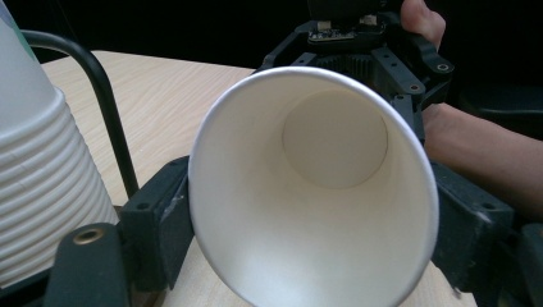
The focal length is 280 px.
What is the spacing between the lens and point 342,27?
179mm

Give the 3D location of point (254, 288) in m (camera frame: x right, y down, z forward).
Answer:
(-0.005, 0.038, 0.079)

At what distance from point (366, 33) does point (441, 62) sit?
0.156ft

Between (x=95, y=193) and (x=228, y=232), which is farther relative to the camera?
(x=95, y=193)

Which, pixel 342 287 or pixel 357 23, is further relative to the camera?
pixel 357 23

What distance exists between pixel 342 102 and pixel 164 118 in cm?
28.0

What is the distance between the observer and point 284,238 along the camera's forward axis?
94 mm

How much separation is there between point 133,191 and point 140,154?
0.139 meters

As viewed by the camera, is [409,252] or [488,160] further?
[488,160]

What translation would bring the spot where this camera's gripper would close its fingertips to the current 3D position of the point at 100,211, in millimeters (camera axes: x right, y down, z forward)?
(-90, 20, 16)

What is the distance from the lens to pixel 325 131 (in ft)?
0.363

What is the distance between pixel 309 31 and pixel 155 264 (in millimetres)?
172

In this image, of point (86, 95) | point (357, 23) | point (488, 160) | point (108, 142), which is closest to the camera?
point (357, 23)

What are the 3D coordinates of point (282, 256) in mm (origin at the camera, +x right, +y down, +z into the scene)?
(3, 33, 88)

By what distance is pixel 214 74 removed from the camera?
18.69 inches

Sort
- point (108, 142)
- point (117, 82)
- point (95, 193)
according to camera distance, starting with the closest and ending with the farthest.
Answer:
point (95, 193) → point (108, 142) → point (117, 82)

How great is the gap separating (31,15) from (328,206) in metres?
1.387

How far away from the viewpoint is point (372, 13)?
171 mm

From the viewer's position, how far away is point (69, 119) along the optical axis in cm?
11.1

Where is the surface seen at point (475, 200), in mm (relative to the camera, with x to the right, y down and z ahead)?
(48, 11, 65)

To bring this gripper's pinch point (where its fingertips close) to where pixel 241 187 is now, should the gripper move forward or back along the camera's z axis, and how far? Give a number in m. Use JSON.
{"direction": "back", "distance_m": 0.021}

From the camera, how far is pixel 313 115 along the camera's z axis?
109 millimetres

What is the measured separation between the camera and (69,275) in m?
0.052

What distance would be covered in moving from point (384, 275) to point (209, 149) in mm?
58

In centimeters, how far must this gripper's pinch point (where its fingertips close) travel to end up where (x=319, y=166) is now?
1.2

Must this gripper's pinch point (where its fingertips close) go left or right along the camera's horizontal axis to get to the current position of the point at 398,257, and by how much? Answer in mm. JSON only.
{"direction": "right", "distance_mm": 23}

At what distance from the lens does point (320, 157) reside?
116 millimetres
